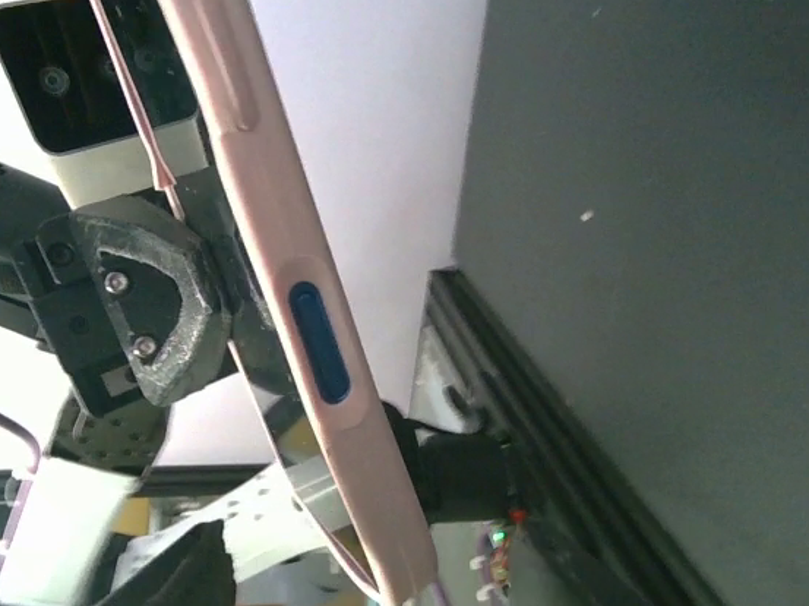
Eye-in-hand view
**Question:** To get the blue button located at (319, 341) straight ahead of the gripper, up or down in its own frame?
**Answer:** up

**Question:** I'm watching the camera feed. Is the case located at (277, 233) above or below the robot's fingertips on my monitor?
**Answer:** above

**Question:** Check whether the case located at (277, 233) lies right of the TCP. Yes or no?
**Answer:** no

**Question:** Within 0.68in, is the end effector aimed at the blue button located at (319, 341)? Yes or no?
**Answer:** no

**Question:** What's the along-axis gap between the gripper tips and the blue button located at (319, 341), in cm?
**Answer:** 0.8

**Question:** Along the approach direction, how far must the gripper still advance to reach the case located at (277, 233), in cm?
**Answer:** 0.9

